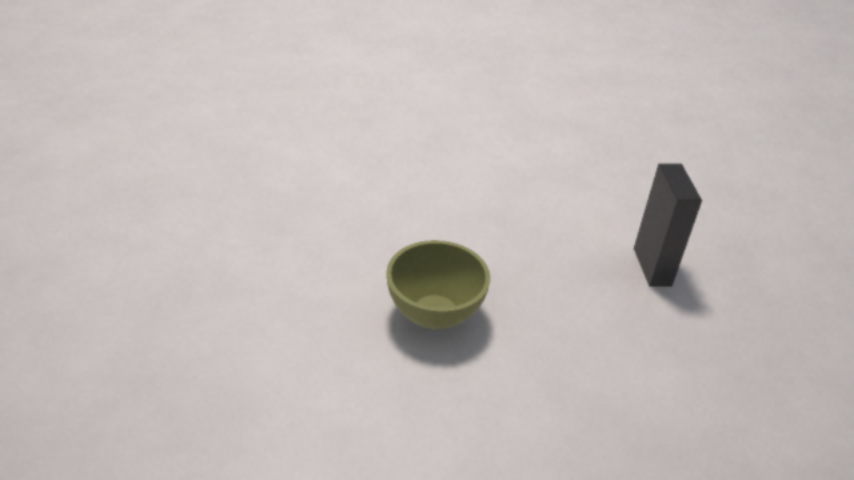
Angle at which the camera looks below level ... 40°
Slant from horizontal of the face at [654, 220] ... 90°
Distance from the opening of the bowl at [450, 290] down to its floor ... 4.3 centimetres
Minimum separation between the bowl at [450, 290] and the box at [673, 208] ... 16.1 centimetres
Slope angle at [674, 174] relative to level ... 1°
